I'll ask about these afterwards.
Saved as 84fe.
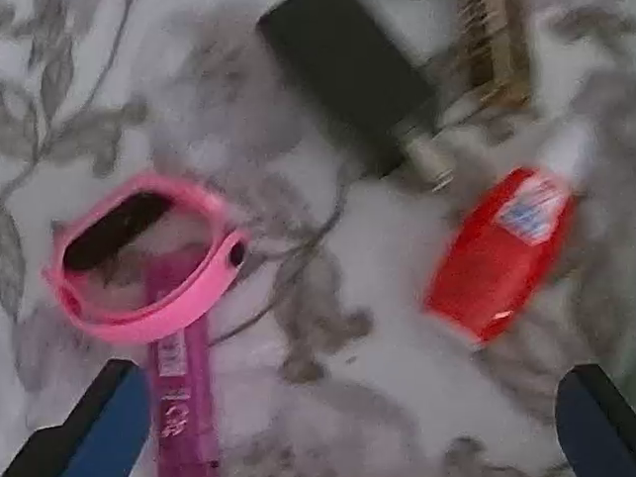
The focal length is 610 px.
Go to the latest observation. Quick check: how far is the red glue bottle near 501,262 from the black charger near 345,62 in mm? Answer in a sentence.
As the crow flies, the red glue bottle near 501,262 to the black charger near 345,62 is 70 mm.
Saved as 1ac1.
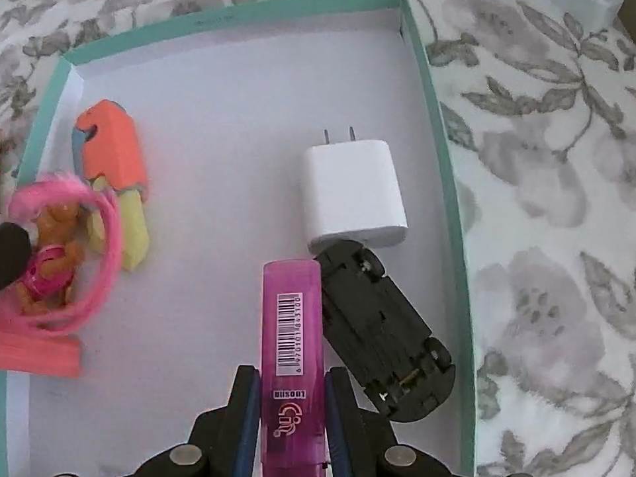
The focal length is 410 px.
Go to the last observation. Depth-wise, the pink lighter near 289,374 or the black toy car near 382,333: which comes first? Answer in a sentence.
In the depth comparison of the pink lighter near 289,374 and the black toy car near 382,333, the closer one is the pink lighter.
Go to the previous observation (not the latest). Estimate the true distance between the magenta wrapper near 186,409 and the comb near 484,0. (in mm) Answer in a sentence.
The estimated distance from the comb near 484,0 to the magenta wrapper near 186,409 is 157 mm.
